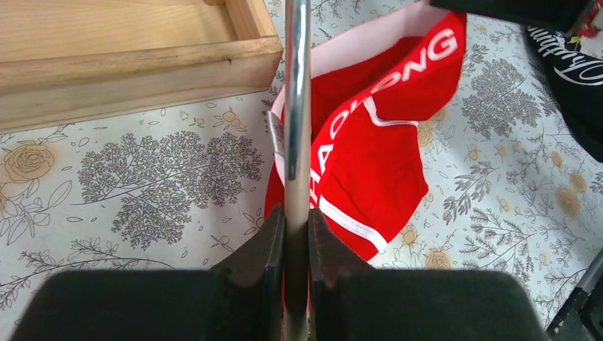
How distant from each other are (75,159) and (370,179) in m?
0.230

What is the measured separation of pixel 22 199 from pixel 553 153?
0.544m

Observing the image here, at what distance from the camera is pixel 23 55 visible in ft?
0.729

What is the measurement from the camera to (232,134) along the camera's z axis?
260mm

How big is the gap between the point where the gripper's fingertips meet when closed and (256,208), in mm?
103

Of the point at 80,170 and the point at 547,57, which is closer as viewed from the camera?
the point at 80,170

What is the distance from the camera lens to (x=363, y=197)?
26.5cm

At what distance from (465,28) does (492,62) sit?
250 millimetres

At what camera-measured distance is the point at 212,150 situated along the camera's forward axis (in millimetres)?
250

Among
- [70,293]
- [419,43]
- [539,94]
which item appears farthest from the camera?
[539,94]

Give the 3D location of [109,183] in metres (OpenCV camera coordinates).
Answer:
(-0.139, 0.008, 0.217)

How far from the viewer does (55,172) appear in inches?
8.23

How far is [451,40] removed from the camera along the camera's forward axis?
21.5cm

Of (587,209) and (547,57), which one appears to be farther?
(547,57)

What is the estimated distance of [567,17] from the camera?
0.181 m

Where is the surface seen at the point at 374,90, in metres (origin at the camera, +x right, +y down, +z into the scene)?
(0.052, -0.060, 0.224)

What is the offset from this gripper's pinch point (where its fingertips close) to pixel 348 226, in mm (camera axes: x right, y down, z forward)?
(39, 24, 96)

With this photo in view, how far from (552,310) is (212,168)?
0.360 m

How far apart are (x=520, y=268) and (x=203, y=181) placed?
0.322 meters

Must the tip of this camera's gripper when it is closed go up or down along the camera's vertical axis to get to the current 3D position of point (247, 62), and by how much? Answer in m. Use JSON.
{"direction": "up", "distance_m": 0.104}

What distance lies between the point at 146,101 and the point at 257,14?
0.110m

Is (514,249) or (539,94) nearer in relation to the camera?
(514,249)

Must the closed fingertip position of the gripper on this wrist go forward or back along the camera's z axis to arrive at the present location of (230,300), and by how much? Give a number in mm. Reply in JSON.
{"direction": "back", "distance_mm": 106}

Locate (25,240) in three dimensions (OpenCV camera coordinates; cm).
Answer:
(-17.6, 4.3, 19.2)

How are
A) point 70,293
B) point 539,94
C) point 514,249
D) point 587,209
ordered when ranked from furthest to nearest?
point 539,94 → point 587,209 → point 514,249 → point 70,293

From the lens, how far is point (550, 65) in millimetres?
425

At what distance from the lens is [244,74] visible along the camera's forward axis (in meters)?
0.247
